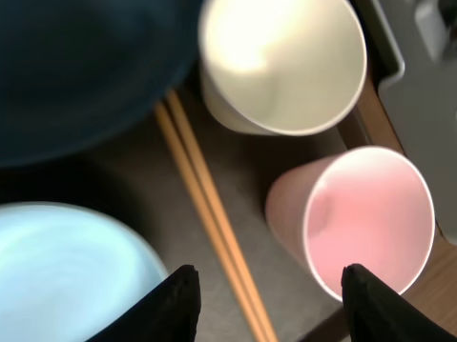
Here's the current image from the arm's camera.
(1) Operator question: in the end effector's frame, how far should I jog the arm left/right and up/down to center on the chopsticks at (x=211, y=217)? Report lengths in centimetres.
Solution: 4 cm left and 4 cm down
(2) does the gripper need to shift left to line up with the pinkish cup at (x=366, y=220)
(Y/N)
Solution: N
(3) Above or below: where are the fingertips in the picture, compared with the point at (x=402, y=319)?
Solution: above
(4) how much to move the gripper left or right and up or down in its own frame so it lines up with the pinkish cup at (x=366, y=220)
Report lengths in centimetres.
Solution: 6 cm right and 4 cm down
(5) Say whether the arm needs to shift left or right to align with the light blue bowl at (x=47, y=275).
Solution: left
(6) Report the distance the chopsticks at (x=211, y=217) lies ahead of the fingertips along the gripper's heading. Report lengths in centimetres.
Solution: approx. 10 cm
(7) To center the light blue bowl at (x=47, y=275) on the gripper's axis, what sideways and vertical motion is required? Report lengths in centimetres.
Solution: 12 cm left and 5 cm down
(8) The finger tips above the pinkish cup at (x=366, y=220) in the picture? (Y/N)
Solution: N
